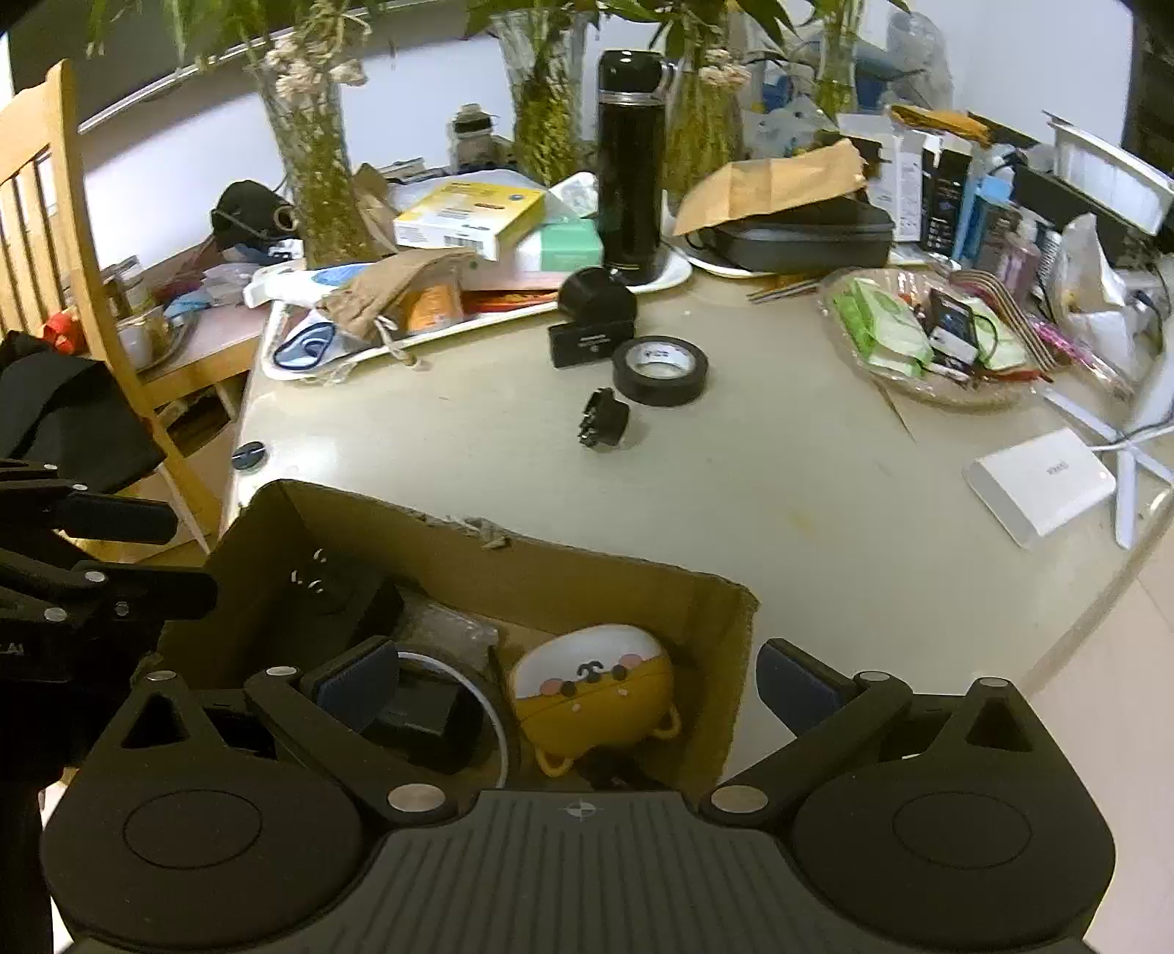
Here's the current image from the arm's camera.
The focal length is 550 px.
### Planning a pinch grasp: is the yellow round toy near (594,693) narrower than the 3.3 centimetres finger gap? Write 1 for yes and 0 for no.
0

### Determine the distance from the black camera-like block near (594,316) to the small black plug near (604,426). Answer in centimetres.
Looks like 12.4 centimetres.

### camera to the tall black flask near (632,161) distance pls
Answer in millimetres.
It's 426 millimetres away.

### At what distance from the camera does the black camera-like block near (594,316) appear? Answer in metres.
I'd say 0.418 metres.

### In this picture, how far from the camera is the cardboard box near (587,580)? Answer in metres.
I'd estimate 0.225 metres.

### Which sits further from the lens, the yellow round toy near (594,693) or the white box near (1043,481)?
My answer is the white box.

